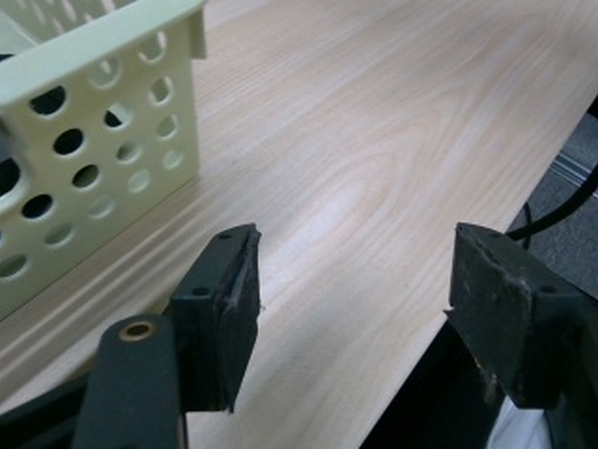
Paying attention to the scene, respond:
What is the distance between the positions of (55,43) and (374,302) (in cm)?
12.2

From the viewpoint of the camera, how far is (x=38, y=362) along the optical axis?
130mm

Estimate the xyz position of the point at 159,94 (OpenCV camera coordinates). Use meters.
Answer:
(-0.043, -0.041, 0.129)

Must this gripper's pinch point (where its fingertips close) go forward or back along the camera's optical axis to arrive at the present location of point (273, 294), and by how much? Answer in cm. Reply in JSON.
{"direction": "forward", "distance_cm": 3.7}

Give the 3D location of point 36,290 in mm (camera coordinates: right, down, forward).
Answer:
(-86, 22, 138)

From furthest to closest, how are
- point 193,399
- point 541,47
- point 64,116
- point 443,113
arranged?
point 541,47
point 443,113
point 64,116
point 193,399

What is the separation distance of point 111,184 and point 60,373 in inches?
2.37

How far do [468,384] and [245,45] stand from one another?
22.0 centimetres

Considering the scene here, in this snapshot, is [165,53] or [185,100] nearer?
[165,53]

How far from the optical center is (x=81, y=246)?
0.14 m

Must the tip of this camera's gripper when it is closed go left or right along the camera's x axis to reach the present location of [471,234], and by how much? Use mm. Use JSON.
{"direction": "right", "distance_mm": 23}

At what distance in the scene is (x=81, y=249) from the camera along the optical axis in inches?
5.61

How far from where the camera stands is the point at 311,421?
5.04 inches

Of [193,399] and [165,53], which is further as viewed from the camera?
[165,53]

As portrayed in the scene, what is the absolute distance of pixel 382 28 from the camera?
25.3cm

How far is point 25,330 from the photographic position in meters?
0.14

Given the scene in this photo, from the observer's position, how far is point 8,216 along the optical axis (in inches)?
4.32

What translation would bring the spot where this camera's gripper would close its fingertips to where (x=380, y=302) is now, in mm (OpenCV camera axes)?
(14, 22, 39)

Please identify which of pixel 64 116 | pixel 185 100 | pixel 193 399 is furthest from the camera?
pixel 185 100

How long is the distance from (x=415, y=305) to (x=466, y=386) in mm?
91

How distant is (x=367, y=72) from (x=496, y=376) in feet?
0.62

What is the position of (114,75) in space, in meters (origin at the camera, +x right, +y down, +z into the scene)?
(-0.047, -0.038, 0.106)

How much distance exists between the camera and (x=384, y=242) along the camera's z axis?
16.6 cm

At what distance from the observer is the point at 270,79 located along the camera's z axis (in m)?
0.21

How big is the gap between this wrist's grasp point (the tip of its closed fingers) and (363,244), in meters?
0.05
